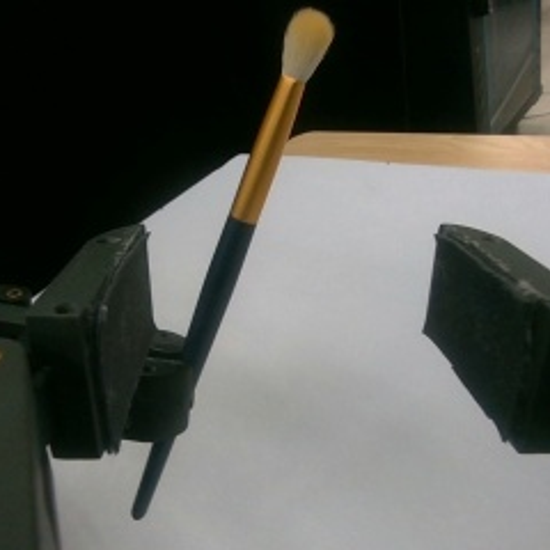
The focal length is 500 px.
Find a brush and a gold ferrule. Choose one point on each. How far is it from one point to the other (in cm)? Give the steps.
Brush: pixel (308, 35), depth: about 10.5 cm
Gold ferrule: pixel (285, 101), depth: about 11.7 cm
Gap across the image: about 1.1 cm
Depth gap = 11.7 - 10.5 = 1.2 cm
Straight-line distance = sqrt(gap across the image^2 + depth gap^2) = sqrt(1.1^2 + 1.2^2) = 1.6 cm
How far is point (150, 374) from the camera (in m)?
0.132
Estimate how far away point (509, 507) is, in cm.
18.9
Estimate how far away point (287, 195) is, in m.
0.456
